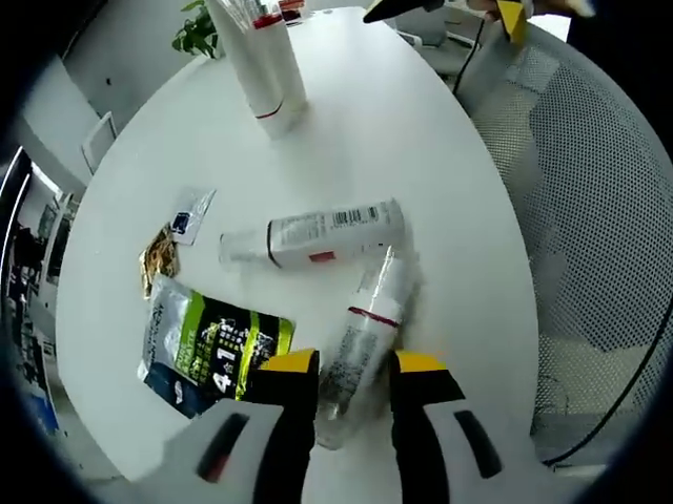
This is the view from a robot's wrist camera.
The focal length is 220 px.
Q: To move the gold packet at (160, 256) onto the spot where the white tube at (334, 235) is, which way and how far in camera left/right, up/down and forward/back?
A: 0.186 metres to the right / 0.015 metres up / 0.046 metres back.
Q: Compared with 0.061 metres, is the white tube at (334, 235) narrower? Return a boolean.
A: True
